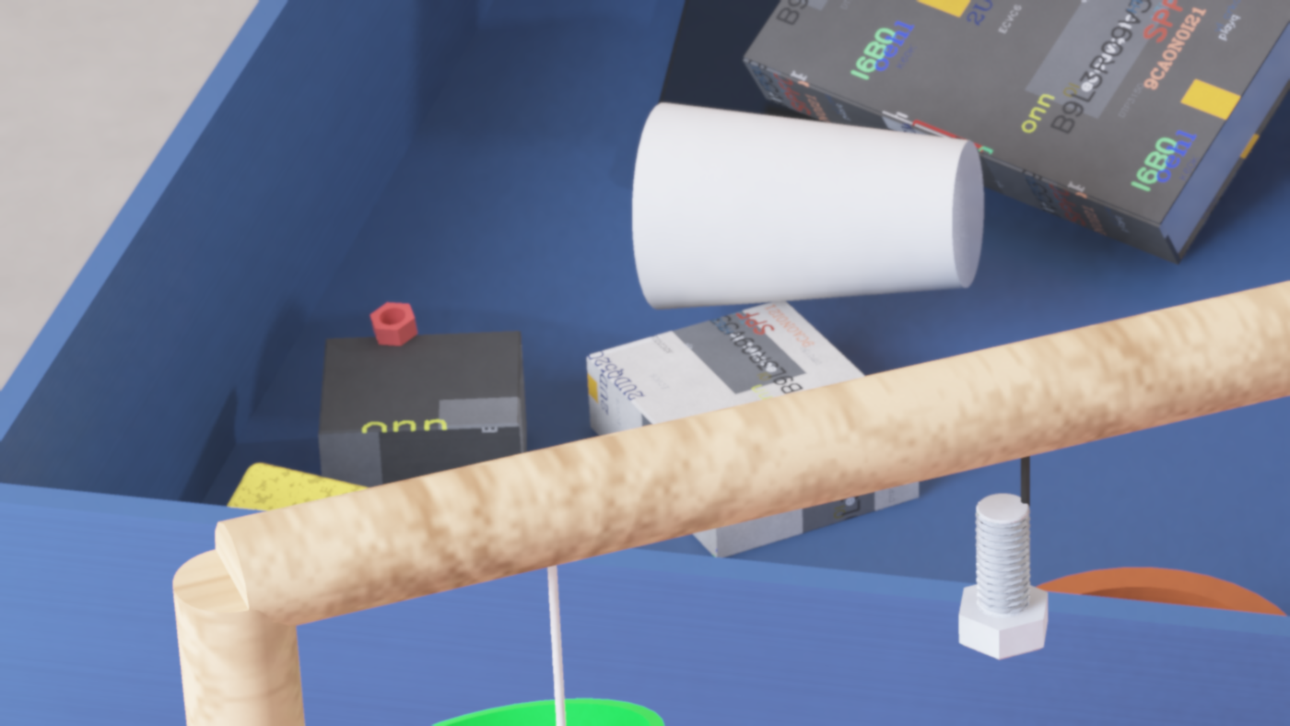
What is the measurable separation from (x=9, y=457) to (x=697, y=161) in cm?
28.8

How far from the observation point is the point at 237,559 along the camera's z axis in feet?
3.633

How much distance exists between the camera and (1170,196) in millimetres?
1782

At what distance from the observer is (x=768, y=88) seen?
74.13 inches

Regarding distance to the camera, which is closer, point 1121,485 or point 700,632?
point 700,632

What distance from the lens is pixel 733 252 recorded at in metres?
1.706

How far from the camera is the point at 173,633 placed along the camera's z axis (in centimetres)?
149.2

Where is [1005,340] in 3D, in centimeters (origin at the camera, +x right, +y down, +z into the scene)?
(11.9, -0.7, 176.2)

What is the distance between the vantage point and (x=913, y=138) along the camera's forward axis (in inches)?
67.25

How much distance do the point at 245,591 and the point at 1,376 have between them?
238.8cm

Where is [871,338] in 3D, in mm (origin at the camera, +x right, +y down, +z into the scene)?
(75, -8, 1767)

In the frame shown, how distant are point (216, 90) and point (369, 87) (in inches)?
6.18

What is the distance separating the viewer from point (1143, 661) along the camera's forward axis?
1417 millimetres

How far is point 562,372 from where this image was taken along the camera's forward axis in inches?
69.12

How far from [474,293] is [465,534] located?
2.253ft

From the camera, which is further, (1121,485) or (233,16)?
(233,16)

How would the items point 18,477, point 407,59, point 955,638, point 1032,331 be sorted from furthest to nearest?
point 407,59, point 1032,331, point 18,477, point 955,638
